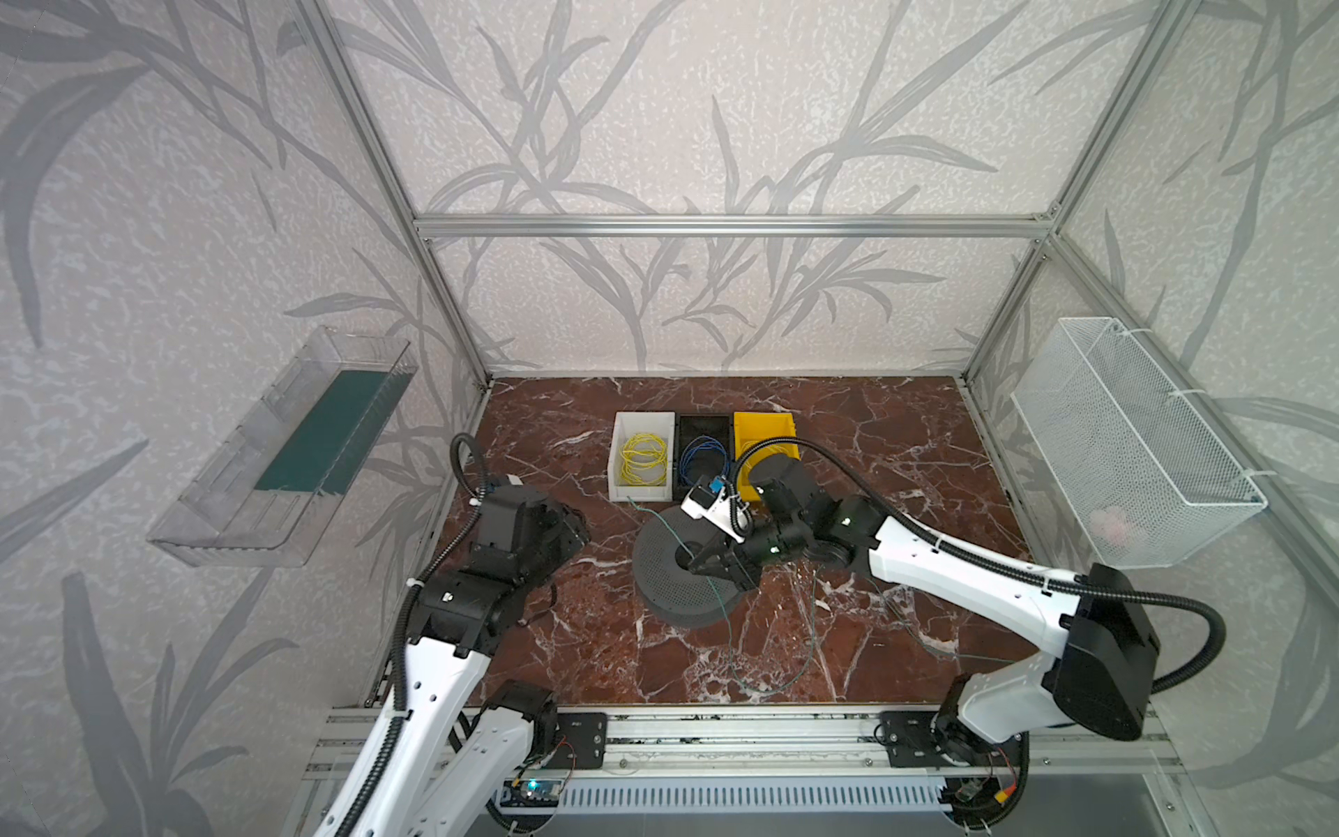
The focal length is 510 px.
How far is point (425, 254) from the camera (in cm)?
98.5
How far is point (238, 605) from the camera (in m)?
0.632
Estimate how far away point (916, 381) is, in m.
1.241
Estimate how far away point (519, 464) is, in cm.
107.8
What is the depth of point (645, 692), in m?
0.801
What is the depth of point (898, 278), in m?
1.088
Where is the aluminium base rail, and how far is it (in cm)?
(641, 742), 76.5 cm
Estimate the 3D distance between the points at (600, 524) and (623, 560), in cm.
9.2
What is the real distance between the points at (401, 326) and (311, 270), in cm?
22.3
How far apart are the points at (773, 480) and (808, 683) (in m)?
0.413
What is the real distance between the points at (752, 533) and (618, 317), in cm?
67.5
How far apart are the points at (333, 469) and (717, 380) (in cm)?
79.0
